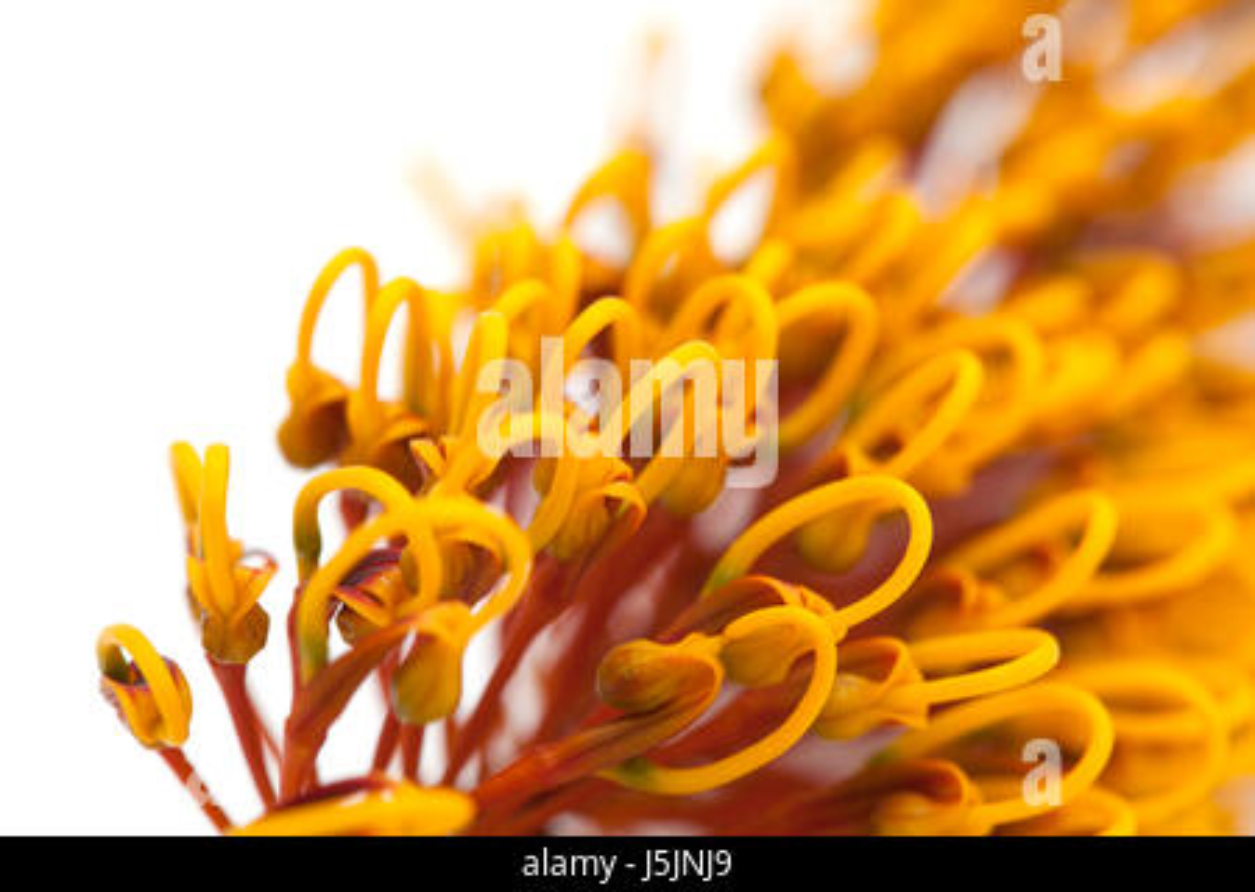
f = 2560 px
Please tell me the depth of point x=952, y=143 as seen from the camera.
(a) 72.4 cm
(b) 145.3 cm
(c) 36.1 cm
(d) 18.0 cm

(d)

Between the flower bud at x=433, y=667 and point x=37, y=246, which is further from where the shot was taken?
(a) the flower bud at x=433, y=667
(b) point x=37, y=246

(b)

Guess how far point x=269, y=508 is from the lens.
(a) 14.4 cm
(b) 9.0 cm

(a)

Depth to the curled yellow loop at x=930, y=675, please.
(a) 6.6 cm
(b) 3.1 cm
(c) 14.2 cm

(c)

Of the thin stem at x=246, y=726 and point x=135, y=252, which one is farther from the camera?
(a) the thin stem at x=246, y=726
(b) point x=135, y=252

(b)

How far is the thin stem at x=246, y=726 to the curled yellow loop at x=930, y=675?
(a) 6.8 cm
(b) 3.7 cm

(b)

I want to know how far the flower bud at x=433, y=667 is from point x=37, y=246.
(a) 1.5 cm
(b) 9.6 cm
(c) 2.8 cm
(d) 5.2 cm

(d)

